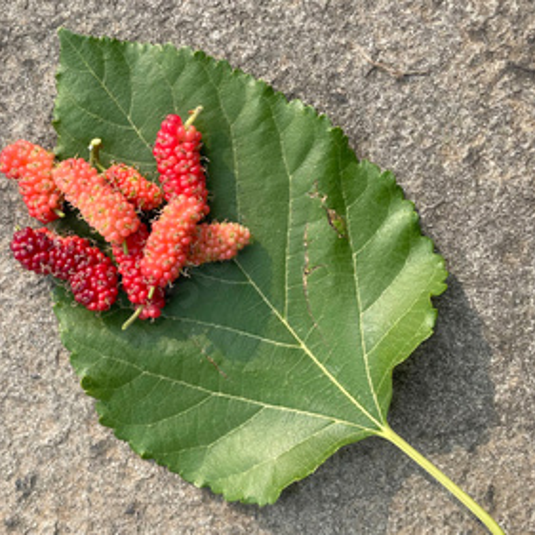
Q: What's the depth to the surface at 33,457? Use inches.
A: approximately 11.2 inches
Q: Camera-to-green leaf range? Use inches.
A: approximately 10.4 inches
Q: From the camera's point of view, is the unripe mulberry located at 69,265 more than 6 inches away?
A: yes
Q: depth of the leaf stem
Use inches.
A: approximately 10.6 inches
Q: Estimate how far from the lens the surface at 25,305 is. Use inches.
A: approximately 11.0 inches
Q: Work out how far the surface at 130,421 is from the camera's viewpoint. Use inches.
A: approximately 10.5 inches
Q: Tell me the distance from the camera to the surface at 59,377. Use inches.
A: approximately 11.1 inches
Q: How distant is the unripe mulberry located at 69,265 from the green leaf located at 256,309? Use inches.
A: approximately 1.7 inches
